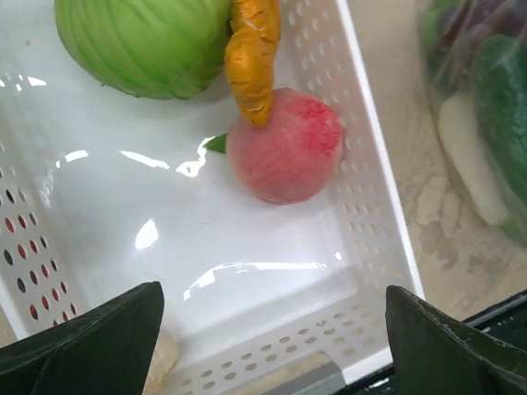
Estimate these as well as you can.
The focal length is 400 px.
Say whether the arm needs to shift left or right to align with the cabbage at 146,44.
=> left
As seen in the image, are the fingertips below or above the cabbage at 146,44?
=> below
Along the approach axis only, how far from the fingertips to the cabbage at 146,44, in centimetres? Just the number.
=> 10.8
